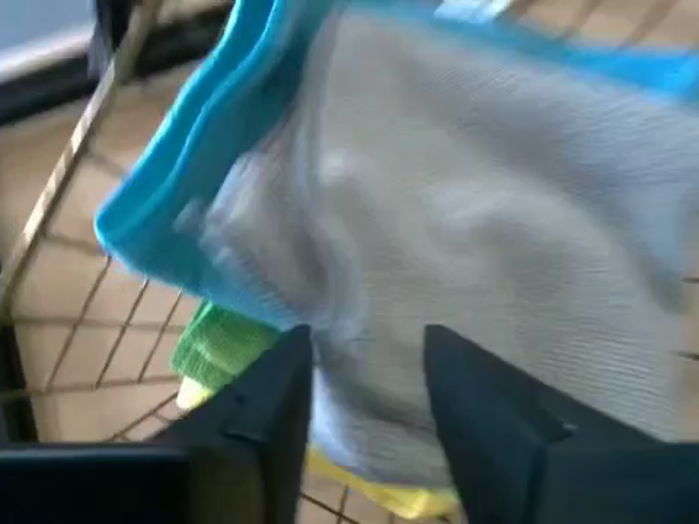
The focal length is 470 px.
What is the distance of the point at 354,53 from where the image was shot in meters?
0.170

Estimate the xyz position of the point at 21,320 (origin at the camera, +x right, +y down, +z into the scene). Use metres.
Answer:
(-0.188, 0.034, 0.260)

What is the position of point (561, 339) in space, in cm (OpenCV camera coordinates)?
(7.1, 2.6, 16.1)

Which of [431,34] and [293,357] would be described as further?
[431,34]

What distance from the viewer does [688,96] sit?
15.9cm

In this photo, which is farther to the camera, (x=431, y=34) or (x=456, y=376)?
(x=431, y=34)

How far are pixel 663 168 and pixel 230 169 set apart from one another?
144 millimetres

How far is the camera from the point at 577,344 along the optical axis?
0.524 ft

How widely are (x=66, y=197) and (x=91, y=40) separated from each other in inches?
3.54

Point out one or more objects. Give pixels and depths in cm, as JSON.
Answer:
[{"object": "grey towel", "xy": [490, 232], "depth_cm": 16.4}]

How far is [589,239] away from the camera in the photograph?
0.162 metres

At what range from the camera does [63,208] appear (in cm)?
26.7

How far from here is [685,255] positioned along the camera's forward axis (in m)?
0.160

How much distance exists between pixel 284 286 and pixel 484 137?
88 millimetres

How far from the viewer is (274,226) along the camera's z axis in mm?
152

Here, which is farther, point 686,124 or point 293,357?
point 686,124

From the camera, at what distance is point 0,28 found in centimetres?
27.2

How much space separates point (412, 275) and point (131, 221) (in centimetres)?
9.3
